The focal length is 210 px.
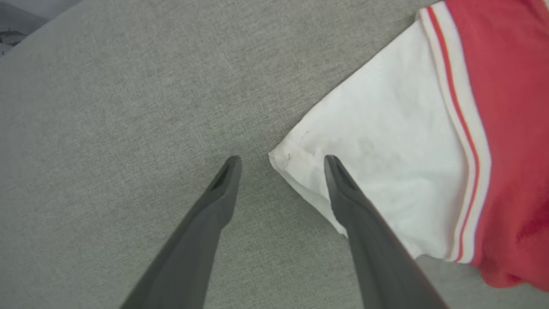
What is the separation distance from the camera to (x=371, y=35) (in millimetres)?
125

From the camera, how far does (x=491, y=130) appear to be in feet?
0.409

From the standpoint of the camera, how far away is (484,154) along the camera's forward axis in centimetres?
12.7

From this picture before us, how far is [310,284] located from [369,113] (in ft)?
0.393

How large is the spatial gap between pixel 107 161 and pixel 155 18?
10.1 centimetres

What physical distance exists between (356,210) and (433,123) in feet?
0.316

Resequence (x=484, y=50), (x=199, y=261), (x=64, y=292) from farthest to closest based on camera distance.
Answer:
(x=64, y=292) → (x=484, y=50) → (x=199, y=261)

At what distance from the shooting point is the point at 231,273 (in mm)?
141

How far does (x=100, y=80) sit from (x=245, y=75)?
0.326 feet

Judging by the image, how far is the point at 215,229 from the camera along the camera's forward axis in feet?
0.247

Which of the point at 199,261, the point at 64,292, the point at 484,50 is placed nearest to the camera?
the point at 199,261

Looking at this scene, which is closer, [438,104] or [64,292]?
[438,104]

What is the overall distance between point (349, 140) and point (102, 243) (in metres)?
0.186

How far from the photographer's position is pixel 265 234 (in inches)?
5.39

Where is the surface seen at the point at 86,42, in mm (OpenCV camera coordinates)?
(-130, -73, 138)

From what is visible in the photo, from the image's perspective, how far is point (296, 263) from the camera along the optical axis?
0.138 m

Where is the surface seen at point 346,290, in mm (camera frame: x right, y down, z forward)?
(49, 98, 140)

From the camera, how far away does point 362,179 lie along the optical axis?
13.0 centimetres

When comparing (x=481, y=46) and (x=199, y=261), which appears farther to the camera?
(x=481, y=46)

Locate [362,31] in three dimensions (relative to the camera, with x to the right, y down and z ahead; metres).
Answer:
(0.053, -0.070, 0.125)

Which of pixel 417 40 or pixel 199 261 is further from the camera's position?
pixel 417 40

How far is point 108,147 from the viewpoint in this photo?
13.8cm

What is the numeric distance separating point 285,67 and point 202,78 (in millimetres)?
52
